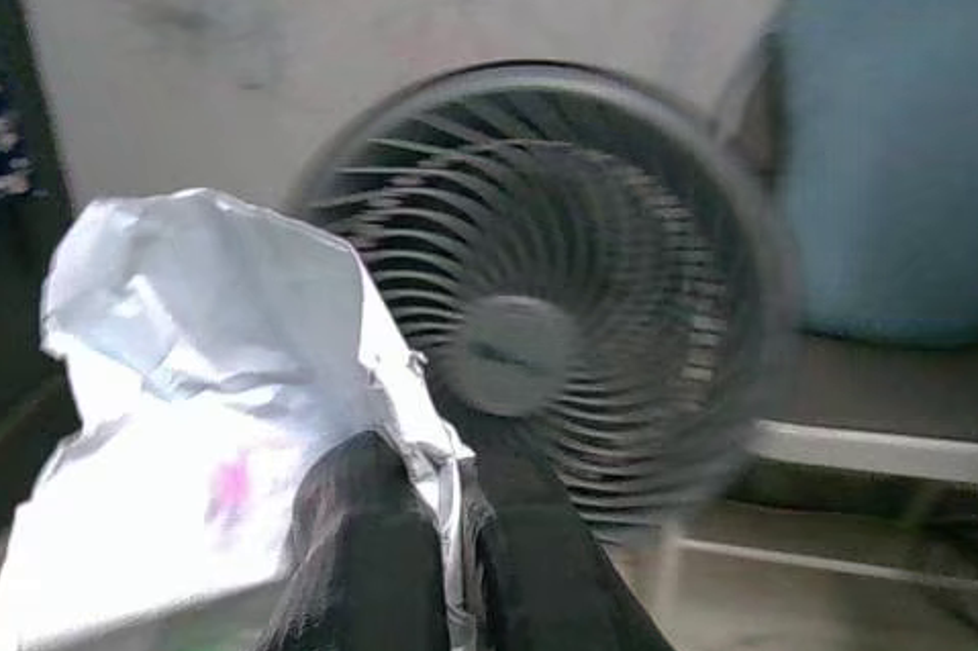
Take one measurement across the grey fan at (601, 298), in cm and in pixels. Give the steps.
Actual span: about 23.5 cm
Opposite edges: (434, 80), (734, 470)
Apparent span = sqrt((734 - 434)^2 + (470 - 80)^2) = 492 px
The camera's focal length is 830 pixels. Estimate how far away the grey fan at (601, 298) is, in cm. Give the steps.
Depth = focal length * actual span / apparent span = 830 * 23.5 / 492 = 39.6 cm
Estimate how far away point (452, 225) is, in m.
0.397
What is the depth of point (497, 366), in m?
0.414
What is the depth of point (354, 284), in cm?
11.0
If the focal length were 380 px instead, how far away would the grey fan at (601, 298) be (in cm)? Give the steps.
Depth = focal length * actual span / apparent span = 380 * 23.5 / 492 = 18.2 cm
